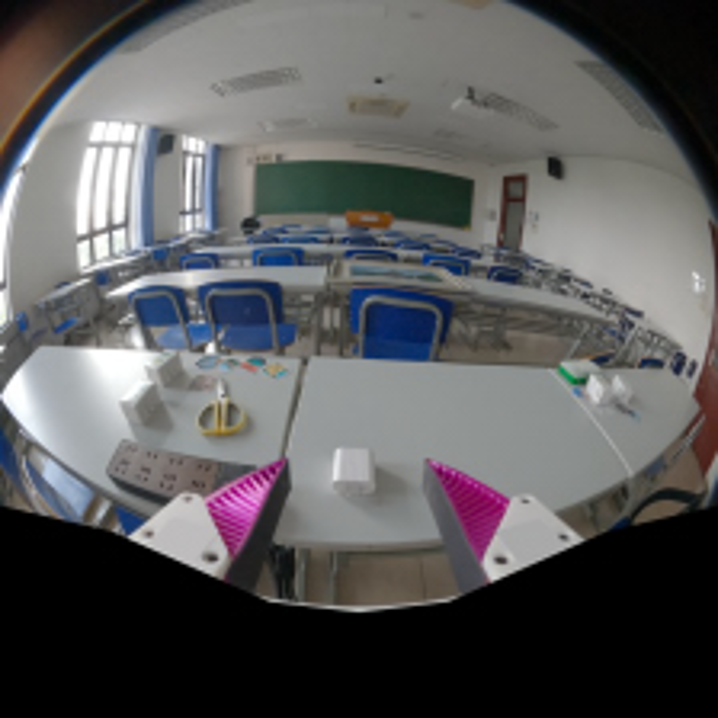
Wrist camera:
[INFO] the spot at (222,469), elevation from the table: 3.4 cm.
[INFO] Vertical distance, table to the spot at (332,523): 0.0 cm.
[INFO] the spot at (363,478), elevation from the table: 2.5 cm.
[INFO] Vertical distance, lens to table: 29.7 cm.
